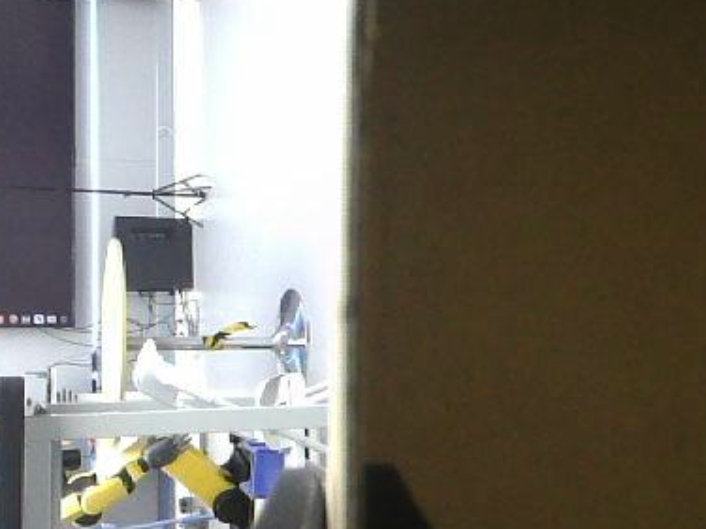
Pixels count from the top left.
The distance between the lens and pixel (219,471) is 3.54 m.
The estimated depth of pixel (0,211) from the camera is 5.48 m.
In this photo, of pixel (304,343) and pixel (198,138), the one closer to the camera is pixel (304,343).
The camera depth at pixel (223,305) is 4.90 m.
The estimated distance from pixel (223,305) to pixel (304,343) is 1.39 m.
